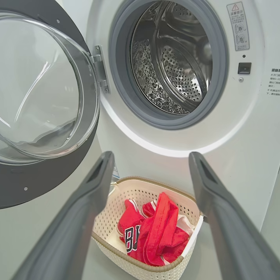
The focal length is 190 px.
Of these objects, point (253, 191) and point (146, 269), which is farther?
point (253, 191)

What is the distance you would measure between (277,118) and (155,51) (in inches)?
25.07

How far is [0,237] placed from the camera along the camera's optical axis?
62.7 cm

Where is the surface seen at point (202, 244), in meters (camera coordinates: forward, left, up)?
(0.502, -0.175, -0.294)

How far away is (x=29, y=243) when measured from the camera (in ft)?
1.923

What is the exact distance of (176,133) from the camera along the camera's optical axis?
0.511 m

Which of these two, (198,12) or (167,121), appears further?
(167,121)

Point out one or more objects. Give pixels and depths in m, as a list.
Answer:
- basket [113, 217]: 0.568 m

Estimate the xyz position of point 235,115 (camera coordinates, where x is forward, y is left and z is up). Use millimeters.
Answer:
(398, -202, 53)

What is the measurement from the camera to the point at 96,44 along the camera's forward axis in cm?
57.1

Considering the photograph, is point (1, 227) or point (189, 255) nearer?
point (189, 255)

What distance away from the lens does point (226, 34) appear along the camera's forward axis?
1.166ft

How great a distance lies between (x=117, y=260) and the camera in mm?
431

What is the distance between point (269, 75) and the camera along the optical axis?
0.327 metres

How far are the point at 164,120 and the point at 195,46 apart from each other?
1.486ft

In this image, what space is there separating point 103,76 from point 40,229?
1.818 ft

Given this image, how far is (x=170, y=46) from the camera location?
836 mm

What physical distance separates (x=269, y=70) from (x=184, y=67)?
557 millimetres
